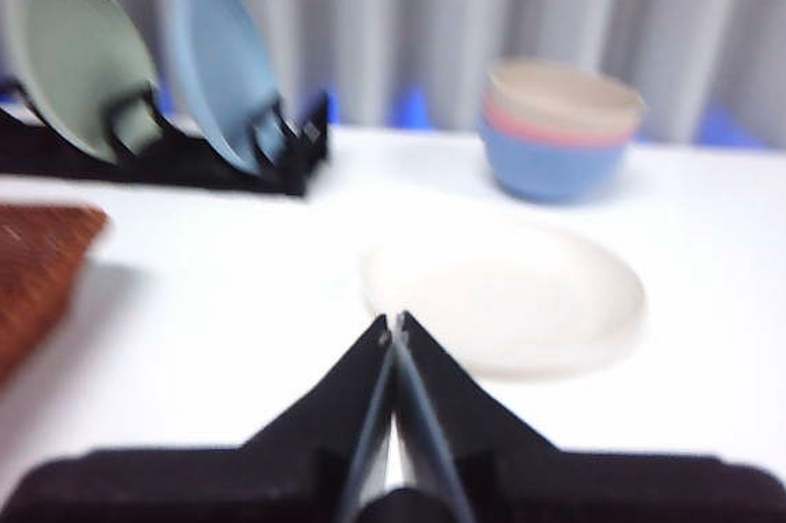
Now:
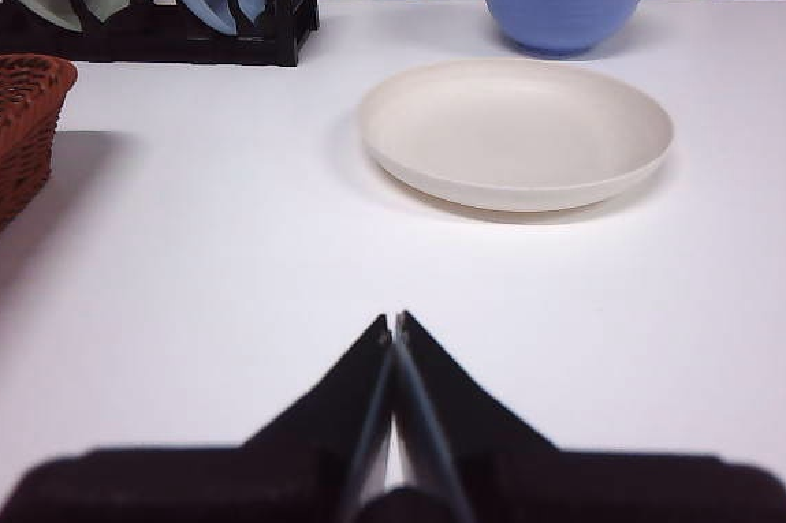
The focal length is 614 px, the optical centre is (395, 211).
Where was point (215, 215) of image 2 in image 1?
[223, 361]
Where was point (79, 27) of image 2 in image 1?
[113, 160]
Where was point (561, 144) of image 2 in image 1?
[545, 300]
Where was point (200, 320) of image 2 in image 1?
hidden
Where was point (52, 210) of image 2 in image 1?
[73, 349]
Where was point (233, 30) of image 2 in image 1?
[250, 168]
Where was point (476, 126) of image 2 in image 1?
[468, 276]
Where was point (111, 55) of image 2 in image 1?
[136, 181]
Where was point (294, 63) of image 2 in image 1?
[304, 194]
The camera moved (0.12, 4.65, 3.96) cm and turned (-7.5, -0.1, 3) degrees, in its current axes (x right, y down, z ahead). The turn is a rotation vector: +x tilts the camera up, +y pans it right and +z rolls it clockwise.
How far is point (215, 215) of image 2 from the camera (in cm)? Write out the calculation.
Same point in image 1: (223, 361)
Lens distortion: small
Corrected for the turn = (223, 361) rotated by (7.5, 0.1, -3) degrees = (234, 286)
Shift in y = 286 - 215 = 71 px
Pixels from centre = 286 - 211 = 75 px
Depth = (focal length * move down - pixels from centre * move ahead) / shift = (614 * 4.65 - 75 * 3.96) / 71 = (2855.1 - 297) / 71 = 2558.1 / 71 = 36.0 cm
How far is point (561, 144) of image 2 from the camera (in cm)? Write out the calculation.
Same point in image 1: (545, 300)
Lens distortion: small
Corrected for the turn = (545, 300) rotated by (7.5, 0.1, -3) degrees = (547, 211)
Shift in y = 211 - 144 = 67 px
Pixels from centre = 211 - 211 = 0 px
Depth = (focal length * move down - pixels from centre * move ahead) / shift = (614 * 4.65 - 0 * 3.96) / 67 = (2855.1 - 0) / 67 = 2855.1 / 67 = 42.6 cm
